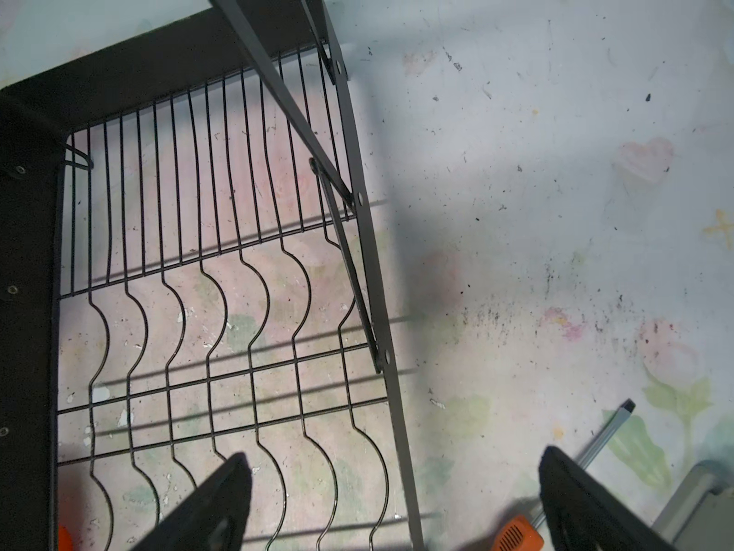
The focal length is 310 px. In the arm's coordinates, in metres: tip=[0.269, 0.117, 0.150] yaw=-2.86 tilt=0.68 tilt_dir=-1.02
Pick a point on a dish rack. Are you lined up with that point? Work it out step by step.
Dish rack: at (180, 335)
Where the gripper would land, going straight down: (427, 398)
Offset right in the image ≈ -0.210 m
Offset up in the image ≈ 0.044 m
Image right, in the arm's axes = (cos(yaw), sin(yaw)) = (cos(-2.86), sin(-2.86)) = (-0.961, -0.278)
Image up, in the arm's axes = (-sin(yaw), cos(yaw)) = (0.278, -0.961)
Move = offset right * image right + offset up * image up = -0.210 * (-0.961, -0.278) + 0.044 * (0.278, -0.961) = (0.214, 0.016) m
New position = tip + move = (0.269, 0.117) + (0.214, 0.016) = (0.483, 0.133) m
Distance to move = sqrt(0.214^2 + 0.016^2) = 0.215 m
Lined up (within 0.02 m)? 0.215 >= 0.02, so no
